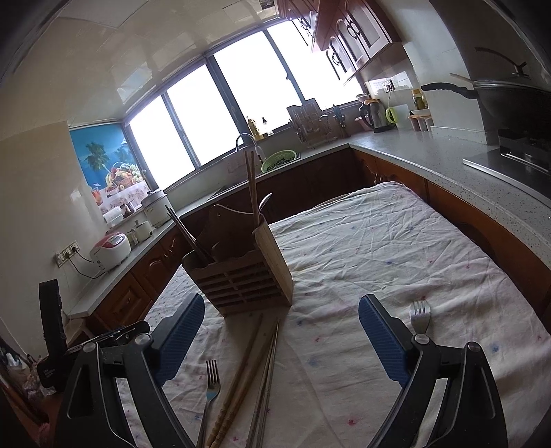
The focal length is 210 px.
The range from the camera to point (167,149) is two hundred eleven centimetres.
A straight line from point (153,154) to point (352,120) would be two hundred twenty-six centimetres long.
The estimated depth of point (364,321) from the camera is ten centimetres.
